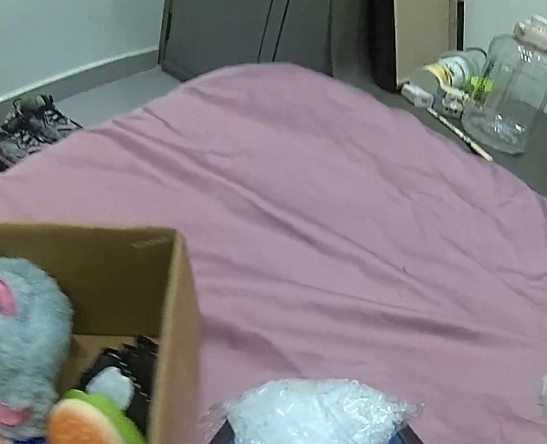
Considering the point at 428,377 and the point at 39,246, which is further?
the point at 428,377

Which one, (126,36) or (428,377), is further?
(126,36)

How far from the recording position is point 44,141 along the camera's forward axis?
107.7 centimetres

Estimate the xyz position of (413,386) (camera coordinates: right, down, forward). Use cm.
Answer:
(9.2, 10.7, 29.7)

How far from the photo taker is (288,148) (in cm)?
49.2

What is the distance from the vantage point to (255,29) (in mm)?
1327

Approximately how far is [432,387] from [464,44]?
0.903 meters

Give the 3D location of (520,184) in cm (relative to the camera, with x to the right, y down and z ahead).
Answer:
(28.5, -5.4, 51.9)

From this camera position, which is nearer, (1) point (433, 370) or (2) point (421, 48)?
(1) point (433, 370)

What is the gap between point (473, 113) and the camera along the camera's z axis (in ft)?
2.295

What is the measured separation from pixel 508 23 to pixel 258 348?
36.23 inches

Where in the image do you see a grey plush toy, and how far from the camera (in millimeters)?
(4, 336), 209 millimeters

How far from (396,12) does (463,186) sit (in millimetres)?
365

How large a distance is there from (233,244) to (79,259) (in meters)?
0.142

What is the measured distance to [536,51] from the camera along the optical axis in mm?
602

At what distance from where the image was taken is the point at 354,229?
41.6 cm

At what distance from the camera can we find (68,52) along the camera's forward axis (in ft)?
4.322

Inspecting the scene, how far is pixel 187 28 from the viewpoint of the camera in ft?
4.901

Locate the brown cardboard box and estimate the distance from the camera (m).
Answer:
(176,303), 0.222 m
